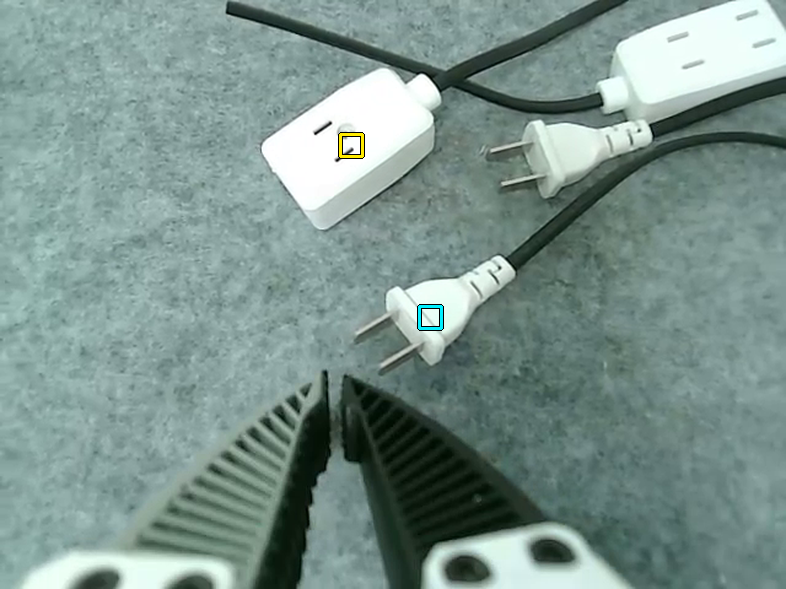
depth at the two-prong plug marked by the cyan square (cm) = 14.2
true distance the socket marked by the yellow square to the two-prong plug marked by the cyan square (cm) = 5.1
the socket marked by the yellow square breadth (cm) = 2.9
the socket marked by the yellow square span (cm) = 5.0
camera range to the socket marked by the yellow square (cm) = 15.0
